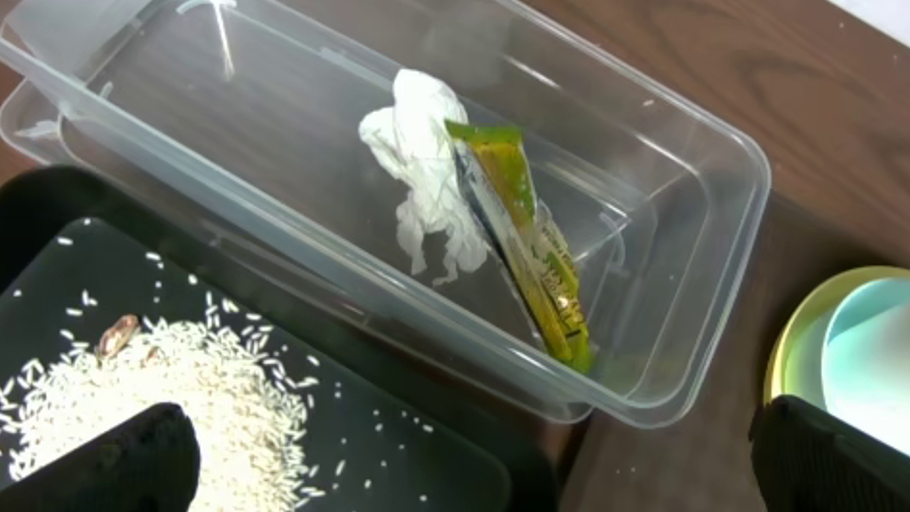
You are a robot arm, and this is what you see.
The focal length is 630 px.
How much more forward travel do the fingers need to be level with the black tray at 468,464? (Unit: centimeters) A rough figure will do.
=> 14 cm
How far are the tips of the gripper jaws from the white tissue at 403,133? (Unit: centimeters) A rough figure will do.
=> 23 cm
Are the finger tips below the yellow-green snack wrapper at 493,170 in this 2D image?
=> yes
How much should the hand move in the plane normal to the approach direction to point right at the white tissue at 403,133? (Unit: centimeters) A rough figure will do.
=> left: 3 cm, then down: 3 cm
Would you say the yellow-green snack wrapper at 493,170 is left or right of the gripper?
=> right
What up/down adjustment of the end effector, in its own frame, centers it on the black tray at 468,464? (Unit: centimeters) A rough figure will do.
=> down: 17 cm
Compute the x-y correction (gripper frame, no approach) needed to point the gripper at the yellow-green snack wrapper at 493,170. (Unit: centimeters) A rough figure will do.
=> right: 1 cm, then down: 4 cm
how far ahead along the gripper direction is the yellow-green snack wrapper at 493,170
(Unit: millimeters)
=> 214 mm
